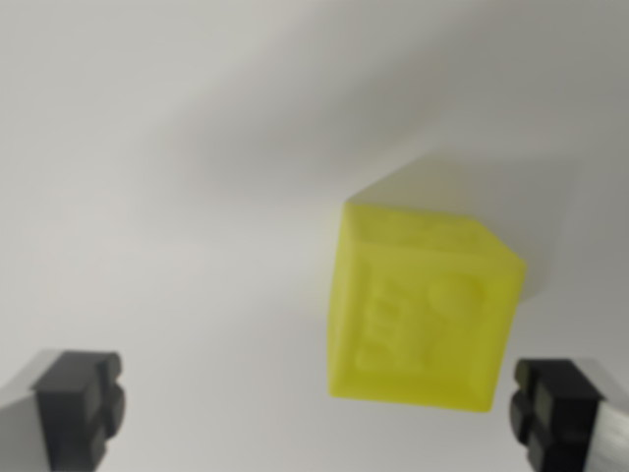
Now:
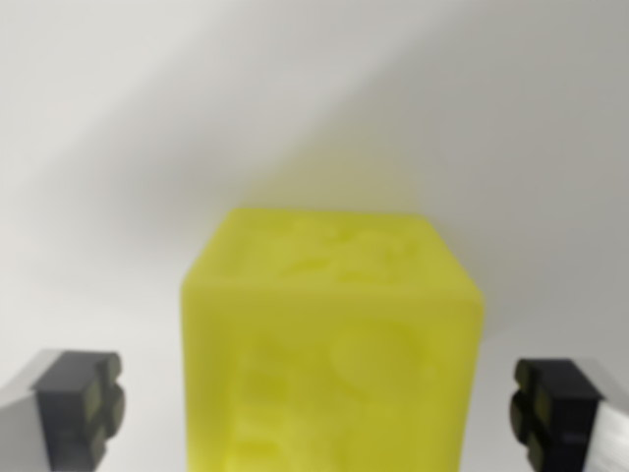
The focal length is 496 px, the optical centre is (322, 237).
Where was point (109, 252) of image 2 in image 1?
[257, 226]
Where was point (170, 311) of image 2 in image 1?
[291, 270]
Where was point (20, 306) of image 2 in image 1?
[188, 259]
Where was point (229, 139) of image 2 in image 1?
[349, 155]
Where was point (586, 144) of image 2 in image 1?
[588, 175]
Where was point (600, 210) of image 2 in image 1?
[594, 221]
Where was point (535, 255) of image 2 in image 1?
[548, 249]
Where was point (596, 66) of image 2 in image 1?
[598, 125]
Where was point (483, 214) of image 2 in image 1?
[515, 218]
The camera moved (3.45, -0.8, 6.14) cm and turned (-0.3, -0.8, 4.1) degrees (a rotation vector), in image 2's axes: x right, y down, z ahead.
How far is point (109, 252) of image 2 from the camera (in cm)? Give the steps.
Same point in image 1: (257, 226)
Lens distortion: small
Corrected for the turn = (257, 226) rotated by (0.3, 0.8, -4.1) degrees = (263, 228)
Shift in x = 263 − 109 = 154 px
Pixels from centre = 263 − 322 = -59 px
Depth = (focal length × move right − pixels from centre × move ahead) / shift = (496 × 3.45 − (-59) × 6.14) / 154 = (1711.2 − (-362.26)) / 154 = 2073.46 / 154 = 13.5 cm
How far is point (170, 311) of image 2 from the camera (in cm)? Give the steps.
Same point in image 1: (291, 270)
Lens distortion: small
Corrected for the turn = (291, 270) rotated by (0.3, 0.8, -4.1) degrees = (300, 269)
Shift in x = 300 − 170 = 130 px
Pixels from centre = 300 − 322 = -22 px
Depth = (focal length × move right − pixels from centre × move ahead) / shift = (496 × 3.45 − (-22) × 6.14) / 130 = (1711.2 − (-135.08)) / 130 = 1846.28 / 130 = 14.2 cm
